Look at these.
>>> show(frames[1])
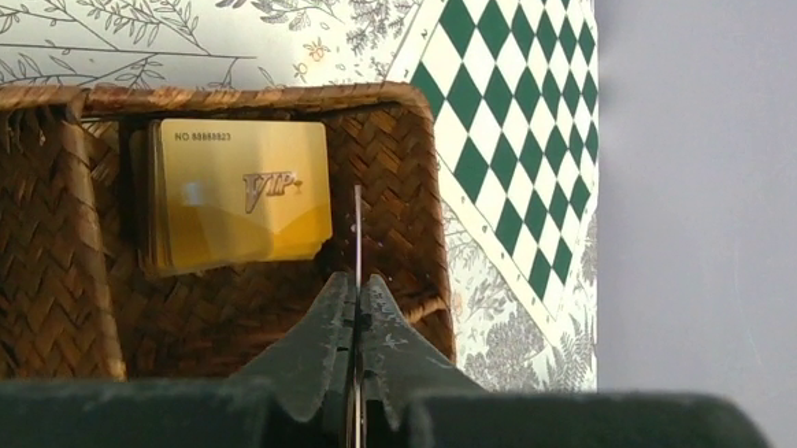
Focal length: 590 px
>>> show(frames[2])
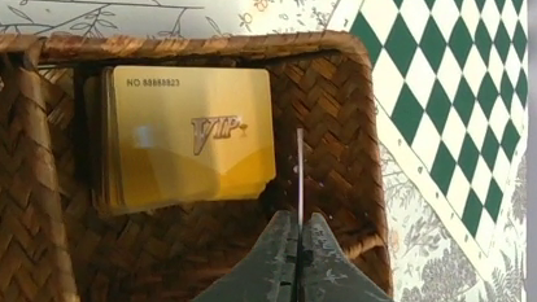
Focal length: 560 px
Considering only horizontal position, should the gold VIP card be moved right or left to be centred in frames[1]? right
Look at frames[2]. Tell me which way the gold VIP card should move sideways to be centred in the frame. right
